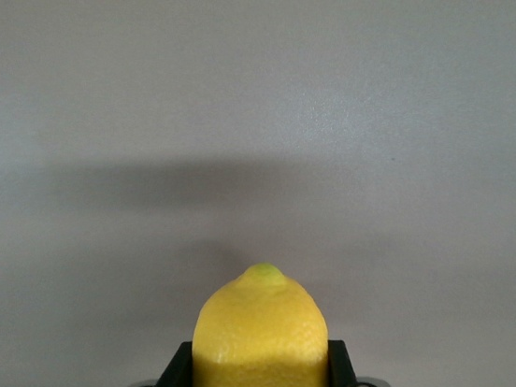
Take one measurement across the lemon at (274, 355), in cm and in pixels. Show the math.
Physical span ≈ 5.3 cm
Edge pixels: (193, 357), (326, 355)
Span in pixels = sqrt((326 - 193)^2 + (357 - 355)^2) = 133 px
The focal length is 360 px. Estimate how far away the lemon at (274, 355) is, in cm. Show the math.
Distance = focal length * physical span / span in pixels = 360 * 5.3 / 133 = 14.3 cm
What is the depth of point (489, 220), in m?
0.237
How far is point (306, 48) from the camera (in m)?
0.214
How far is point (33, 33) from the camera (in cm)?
21.0
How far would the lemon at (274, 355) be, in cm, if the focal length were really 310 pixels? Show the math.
Distance = focal length * physical span / span in pixels = 310 * 5.3 / 133 = 12.4 cm
